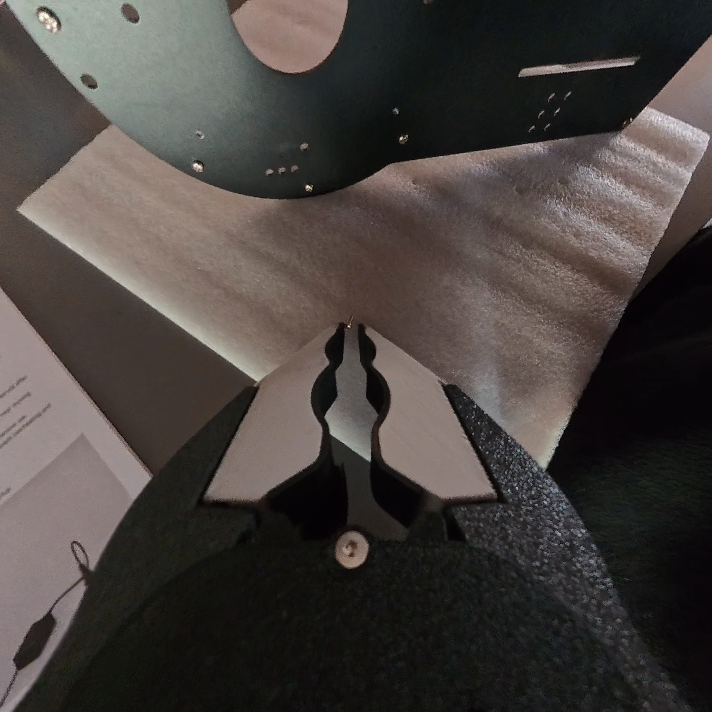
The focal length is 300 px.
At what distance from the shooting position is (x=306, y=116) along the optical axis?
0.133 m

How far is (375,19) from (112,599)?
177 mm

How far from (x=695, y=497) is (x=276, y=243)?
0.691ft

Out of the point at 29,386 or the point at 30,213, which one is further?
the point at 30,213

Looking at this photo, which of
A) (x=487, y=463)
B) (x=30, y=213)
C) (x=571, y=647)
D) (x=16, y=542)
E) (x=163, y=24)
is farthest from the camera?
(x=30, y=213)

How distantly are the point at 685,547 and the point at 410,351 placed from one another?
0.403 ft

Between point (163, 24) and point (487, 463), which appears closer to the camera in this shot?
point (487, 463)

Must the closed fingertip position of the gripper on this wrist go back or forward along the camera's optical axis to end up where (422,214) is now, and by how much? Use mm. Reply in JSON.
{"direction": "forward", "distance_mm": 20}

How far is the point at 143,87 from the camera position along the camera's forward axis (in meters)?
0.108

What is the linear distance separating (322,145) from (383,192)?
0.144 ft

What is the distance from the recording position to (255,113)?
0.126 metres

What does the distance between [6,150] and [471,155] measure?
286mm

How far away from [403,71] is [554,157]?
116 mm

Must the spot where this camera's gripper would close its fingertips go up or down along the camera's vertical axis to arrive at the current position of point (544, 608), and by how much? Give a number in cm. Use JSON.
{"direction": "down", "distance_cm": 5.2}

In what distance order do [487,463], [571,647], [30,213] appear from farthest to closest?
[30,213] > [487,463] > [571,647]

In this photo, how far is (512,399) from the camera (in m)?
0.149

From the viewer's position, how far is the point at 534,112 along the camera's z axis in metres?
0.160

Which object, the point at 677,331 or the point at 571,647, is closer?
the point at 571,647

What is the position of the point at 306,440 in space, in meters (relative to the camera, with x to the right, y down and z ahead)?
(-0.013, 0.022, 0.076)

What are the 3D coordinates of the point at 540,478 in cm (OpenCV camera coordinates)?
(4.2, 2.8, 6.8)

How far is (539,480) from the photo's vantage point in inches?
2.65

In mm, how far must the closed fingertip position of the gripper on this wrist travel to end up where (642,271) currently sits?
162

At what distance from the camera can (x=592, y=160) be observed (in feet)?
0.598

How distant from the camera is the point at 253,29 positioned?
207 mm

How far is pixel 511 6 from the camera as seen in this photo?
11.3 centimetres

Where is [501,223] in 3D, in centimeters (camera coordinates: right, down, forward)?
(8.3, -7.6, 17.1)

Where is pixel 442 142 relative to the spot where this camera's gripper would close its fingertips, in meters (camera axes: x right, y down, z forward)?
(0.048, -0.103, 0.011)
